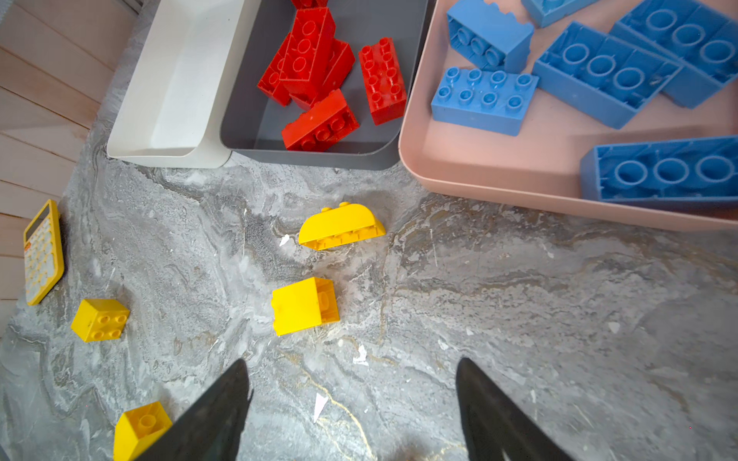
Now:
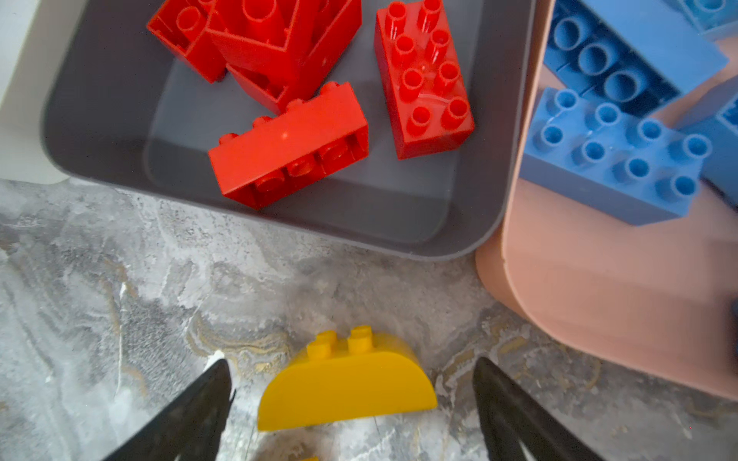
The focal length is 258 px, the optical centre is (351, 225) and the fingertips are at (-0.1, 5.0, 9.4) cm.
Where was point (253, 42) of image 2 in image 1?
[297, 80]
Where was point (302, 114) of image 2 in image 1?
[318, 107]
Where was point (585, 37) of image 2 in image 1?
[469, 36]
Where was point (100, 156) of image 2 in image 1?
[238, 146]
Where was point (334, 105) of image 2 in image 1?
[332, 99]
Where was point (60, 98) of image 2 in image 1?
[226, 121]
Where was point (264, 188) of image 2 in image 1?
[306, 148]
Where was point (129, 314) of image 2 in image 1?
[247, 222]
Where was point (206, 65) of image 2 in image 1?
[282, 98]
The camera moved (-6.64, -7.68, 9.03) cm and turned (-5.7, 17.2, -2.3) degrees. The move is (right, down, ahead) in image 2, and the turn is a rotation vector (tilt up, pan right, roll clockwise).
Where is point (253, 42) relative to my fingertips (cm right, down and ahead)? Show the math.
Match in image 1: (297, 80)
Lens distortion: small
Corrected for the turn = (297, 80) rotated by (5.7, -17.2, 2.3) degrees = (208, 19)
Disparity in x = 208 - 253 = -45 px
Pixels from centre = 208 - 351 = -143 px
Depth = (focal length * move right - pixels from centre * move ahead) / disparity = (258 * (-6.64) - (-143) * 9.03) / (-45) = (-1713.12 - (-1291.29)) / (-45) = -421.83 / (-45) = 9.4 cm
Right of the camera ~ -3.5 cm
Down from the camera ~ -6.2 cm
From the fingertips = (right, down, depth) - fingertips = (-3.5, -6.2, 9.4) - (-0.1, 5.0, 9.4) = (-3.4, -11.2, 0.0) cm
Is that point where the fingertips would close? no
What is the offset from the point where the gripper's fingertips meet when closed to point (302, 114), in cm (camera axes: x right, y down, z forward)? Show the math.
Match in image 1: (318, 107)
Lens distortion: small
Corrected for the turn = (318, 107) rotated by (5.7, -17.2, 2.3) degrees = (235, 59)
Disparity in x = 235 - 302 = -67 px
Pixels from centre = 235 - 351 = -116 px
Depth = (focal length * move right - pixels from centre * move ahead) / disparity = (258 * (-6.64) - (-116) * 9.03) / (-67) = (-1713.12 - (-1047.48)) / (-67) = -665.64 / (-67) = 9.9 cm
Right of the camera ~ -1.8 cm
Down from the camera ~ -4.0 cm
From the fingertips = (right, down, depth) - fingertips = (-1.8, -4.0, 9.9) - (-0.1, 5.0, 9.4) = (-1.7, -9.0, 0.5) cm
Is that point where the fingertips would close? no
